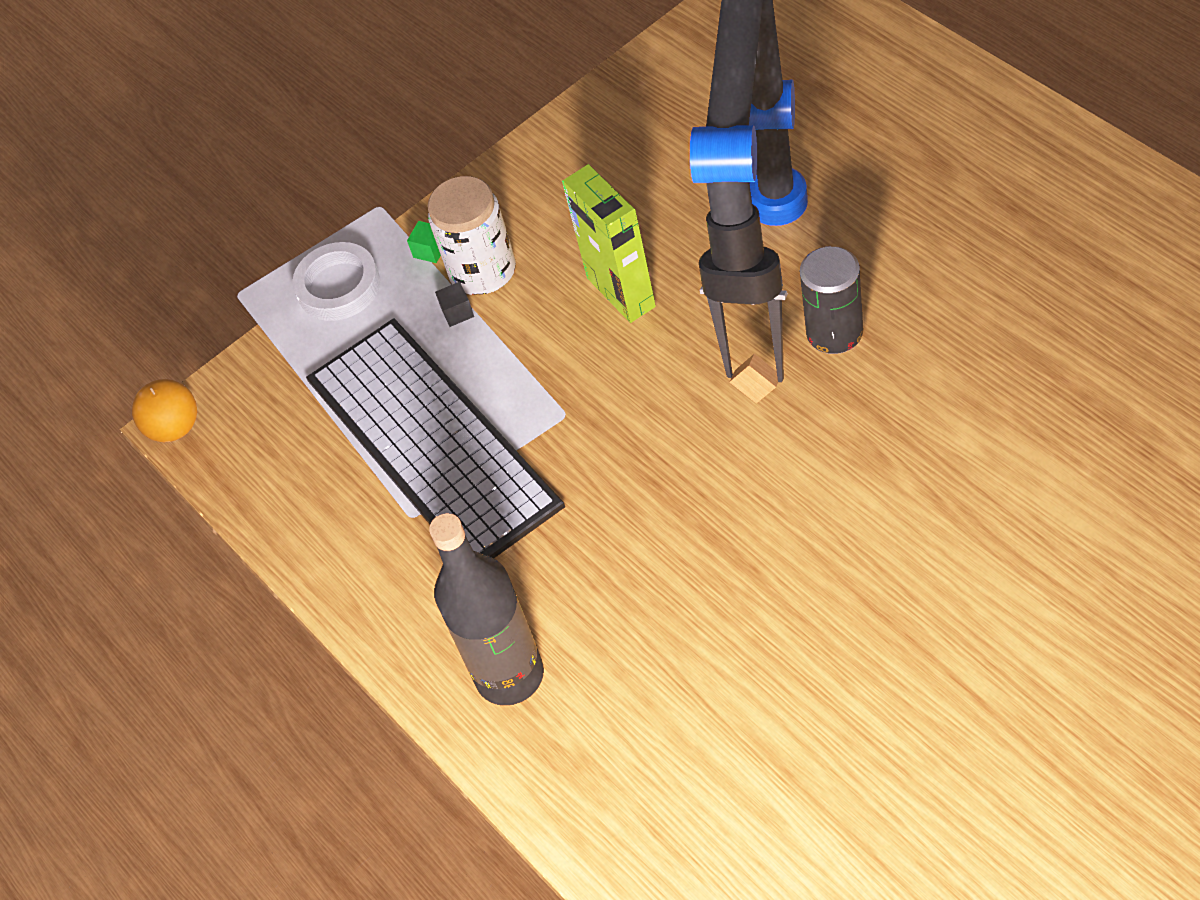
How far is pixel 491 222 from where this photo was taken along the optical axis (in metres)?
2.144

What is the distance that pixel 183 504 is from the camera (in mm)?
3204

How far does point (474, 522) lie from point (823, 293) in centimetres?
46.3

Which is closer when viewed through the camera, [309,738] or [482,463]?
[482,463]

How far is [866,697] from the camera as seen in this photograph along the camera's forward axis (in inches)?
73.09

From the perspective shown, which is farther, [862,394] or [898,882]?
[862,394]

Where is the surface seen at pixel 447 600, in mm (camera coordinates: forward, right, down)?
(1758, -147, 145)

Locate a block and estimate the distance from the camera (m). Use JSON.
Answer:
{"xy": [755, 378], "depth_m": 1.975}

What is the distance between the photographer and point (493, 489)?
2.051 metres

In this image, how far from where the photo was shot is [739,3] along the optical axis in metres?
1.844

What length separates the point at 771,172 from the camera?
7.083 ft

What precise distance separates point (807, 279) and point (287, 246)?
5.653 feet

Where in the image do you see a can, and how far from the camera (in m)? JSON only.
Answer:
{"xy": [832, 299], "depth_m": 2.012}

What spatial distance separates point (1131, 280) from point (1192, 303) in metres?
0.074

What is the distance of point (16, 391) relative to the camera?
11.189 ft

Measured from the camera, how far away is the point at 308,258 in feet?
7.474

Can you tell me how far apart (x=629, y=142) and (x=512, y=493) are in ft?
1.797

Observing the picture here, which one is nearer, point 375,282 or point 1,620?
point 375,282

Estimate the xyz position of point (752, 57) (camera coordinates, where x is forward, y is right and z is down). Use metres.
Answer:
(1.831, 0.153, -0.395)
